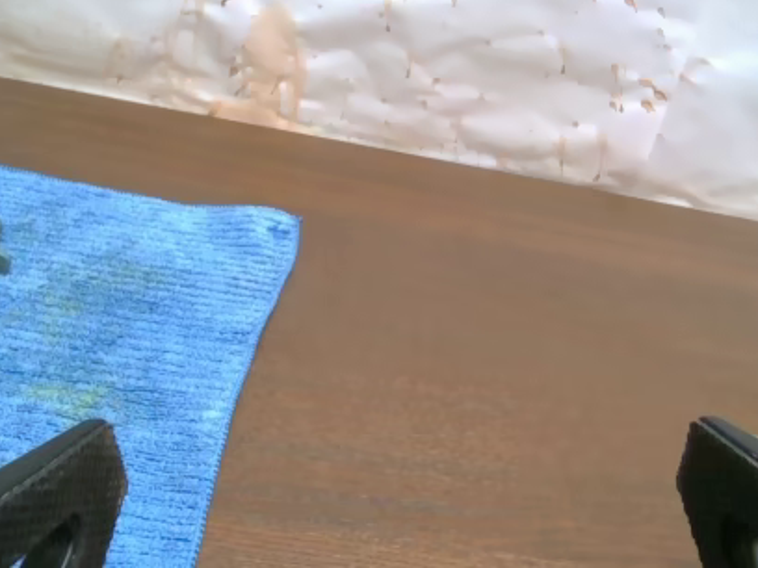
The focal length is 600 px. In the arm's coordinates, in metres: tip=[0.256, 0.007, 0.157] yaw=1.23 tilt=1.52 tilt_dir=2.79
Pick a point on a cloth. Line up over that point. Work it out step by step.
Cloth: at (108, 335)
Going straight down, the gripper lands: below the picture
Gap right in the picture ~ -0.135 m
Gap up in the picture ~ 0.180 m
Picture right, in the arm's axes = (cos(yaw), sin(yaw)) = (cos(1.23), sin(1.23)) = (0.334, 0.942)
Picture up, in the arm's axes = (-sin(yaw), cos(yaw)) = (-0.942, 0.334)
Move = gap right * picture right + gap up * picture up = -0.135 * (0.334, 0.942) + 0.180 * (-0.942, 0.334) = (-0.215, -0.067) m
Target = tip + move = (0.256, 0.007) + (-0.215, -0.067) = (0.041, -0.060) m
Length of the move = sqrt((-0.215)**2 + (-0.067)**2) = 0.225 m
Lined up to begin with (within 0.02 m)? 0.225 >= 0.02, so no
